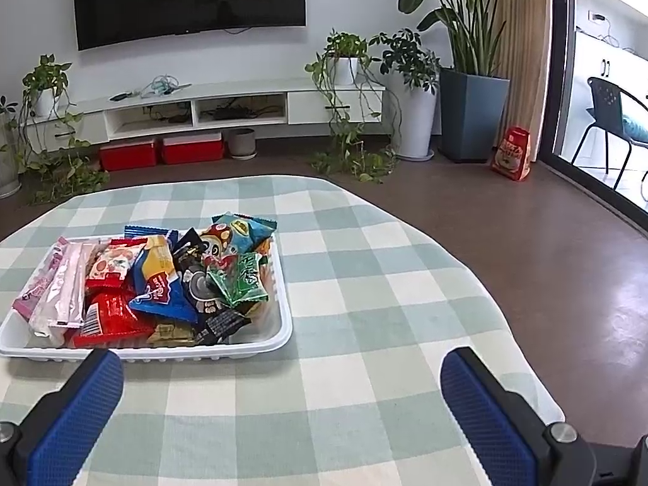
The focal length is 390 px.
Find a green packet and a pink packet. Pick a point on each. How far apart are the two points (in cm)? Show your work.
Green packet: pixel (235, 276), depth ≈ 34.8 cm
Pink packet: pixel (25, 304), depth ≈ 32.7 cm
Difference across the image ≈ 22.0 cm
Depth difference = 34.8 - 32.7 = 2.1 cm
Straight-line distance = √(difference across the image² + depth difference²) = √(22.0² + 2.1²) = 22.1 cm
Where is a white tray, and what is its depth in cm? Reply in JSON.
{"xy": [270, 330], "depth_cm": 31.9}
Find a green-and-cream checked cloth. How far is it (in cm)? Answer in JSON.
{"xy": [305, 481], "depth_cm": 21.9}
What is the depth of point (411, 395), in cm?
27.6
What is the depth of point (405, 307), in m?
0.369
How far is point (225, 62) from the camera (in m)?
2.087
